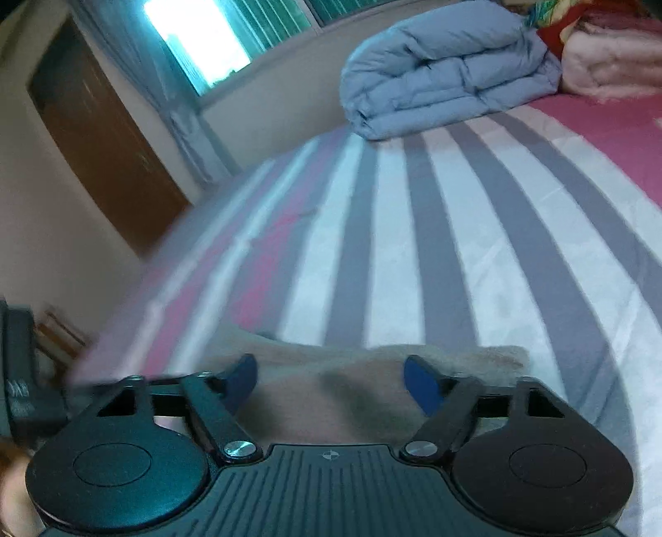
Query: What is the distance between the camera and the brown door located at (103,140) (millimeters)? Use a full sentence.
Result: The brown door located at (103,140) lies at roughly 1441 millimeters from the camera.
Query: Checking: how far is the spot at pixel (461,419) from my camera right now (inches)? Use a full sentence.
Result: The distance from the camera to the spot at pixel (461,419) is 2.6 inches.
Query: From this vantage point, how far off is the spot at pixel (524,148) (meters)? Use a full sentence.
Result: The depth of the spot at pixel (524,148) is 0.367 meters.
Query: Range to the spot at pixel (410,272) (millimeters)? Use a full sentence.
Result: From the viewpoint of this photo, the spot at pixel (410,272) is 315 millimeters away.
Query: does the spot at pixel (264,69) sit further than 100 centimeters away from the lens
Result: yep
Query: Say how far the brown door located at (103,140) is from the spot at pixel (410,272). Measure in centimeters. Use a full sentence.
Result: The Euclidean distance from the brown door located at (103,140) to the spot at pixel (410,272) measures 213.3 centimeters.
